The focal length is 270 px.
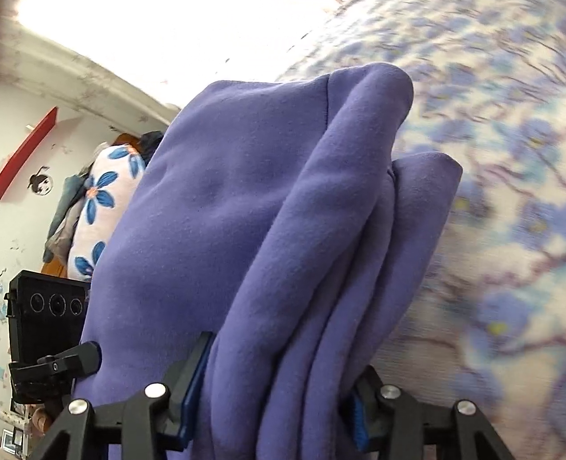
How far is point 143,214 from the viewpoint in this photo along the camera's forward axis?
0.142 m

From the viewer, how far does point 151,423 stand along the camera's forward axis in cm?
5.4

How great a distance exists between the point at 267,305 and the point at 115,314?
0.092 metres

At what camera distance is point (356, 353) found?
8.0 centimetres

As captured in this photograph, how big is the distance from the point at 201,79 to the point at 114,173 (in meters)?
0.754

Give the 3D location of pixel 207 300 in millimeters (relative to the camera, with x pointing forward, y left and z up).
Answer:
(108, 32, -29)

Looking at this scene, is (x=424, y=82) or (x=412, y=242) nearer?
(x=412, y=242)

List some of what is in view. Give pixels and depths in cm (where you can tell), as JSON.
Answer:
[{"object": "red wall shelf", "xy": [26, 153]}, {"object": "flowered pillow", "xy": [102, 210], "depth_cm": 85.0}]

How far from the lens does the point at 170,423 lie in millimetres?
60

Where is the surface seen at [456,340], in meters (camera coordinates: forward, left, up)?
(0.138, -0.112, -0.066)

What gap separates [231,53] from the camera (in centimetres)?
117.7

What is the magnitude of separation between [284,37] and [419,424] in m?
1.412

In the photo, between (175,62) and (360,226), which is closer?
(360,226)

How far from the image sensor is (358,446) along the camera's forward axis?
0.195 ft

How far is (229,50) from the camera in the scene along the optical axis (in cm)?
115.9

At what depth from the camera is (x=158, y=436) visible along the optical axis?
54 mm

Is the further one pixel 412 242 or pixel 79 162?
pixel 79 162
